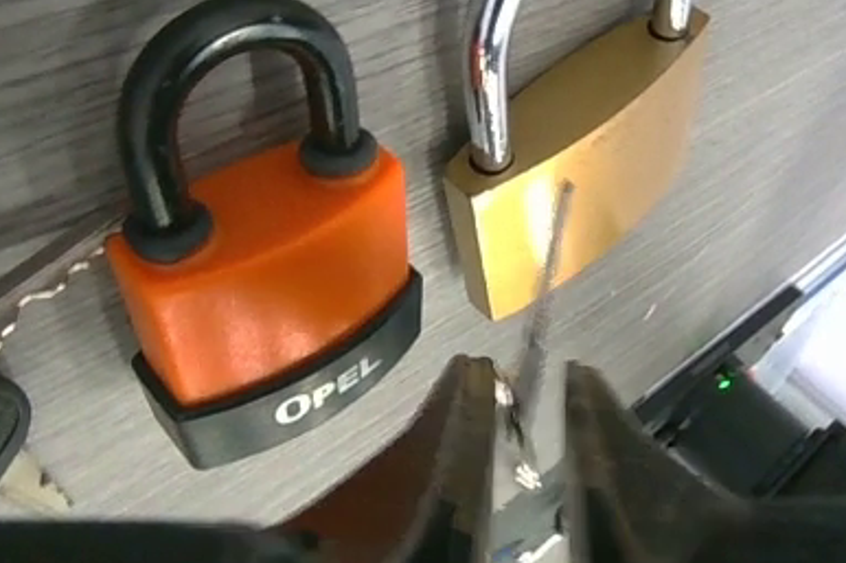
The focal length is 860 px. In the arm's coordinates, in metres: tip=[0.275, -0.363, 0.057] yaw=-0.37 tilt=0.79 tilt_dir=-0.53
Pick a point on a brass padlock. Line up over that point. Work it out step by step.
Brass padlock: pixel (581, 143)
Going straight down, the gripper lands at: (375, 233)
Offset right in the picture ≈ 0.039 m
Offset up in the picture ≈ 0.009 m
Picture right, in the arm's axes = (cos(yaw), sin(yaw)) = (cos(-0.37), sin(-0.37)) = (0.932, -0.362)
Picture up, in the arm's axes = (-sin(yaw), cos(yaw)) = (0.362, 0.932)
Move = offset right × picture right + offset up × picture up = 0.039 × (0.932, -0.362) + 0.009 × (0.362, 0.932) = (0.040, -0.006) m
Goal = tip + move = (0.275, -0.363) + (0.040, -0.006) = (0.315, -0.369) m
Distance to move = √(0.040² + (-0.006)²) = 0.040 m
Lined up before the move (within 0.02 m)? 0.040 ≥ 0.02, so no
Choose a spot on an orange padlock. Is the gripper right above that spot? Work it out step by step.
Orange padlock: pixel (272, 299)
Going straight down, the gripper lands at: (375, 233)
Offset right in the picture ≈ -0.028 m
Offset up in the picture ≈ 0.031 m (measured parallel to the ground, though from here the point appears below the landing spot)
Picture right, in the arm's axes = (cos(yaw), sin(yaw)) = (cos(-0.37), sin(-0.37)) = (0.932, -0.362)
Picture up, in the arm's axes = (-sin(yaw), cos(yaw)) = (0.362, 0.932)
Move = offset right × picture right + offset up × picture up = -0.028 × (0.932, -0.362) + 0.031 × (0.362, 0.932) = (-0.015, 0.039) m
Goal = tip + move = (0.275, -0.363) + (-0.015, 0.039) = (0.260, -0.324) m
Distance to move = √((-0.015)² + 0.039²) = 0.042 m
Lined up (within 0.02 m)? 0.042 ≥ 0.02, so no
